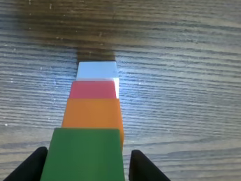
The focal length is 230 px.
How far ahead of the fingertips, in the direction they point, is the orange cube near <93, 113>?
0.5 in
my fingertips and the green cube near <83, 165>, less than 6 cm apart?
yes
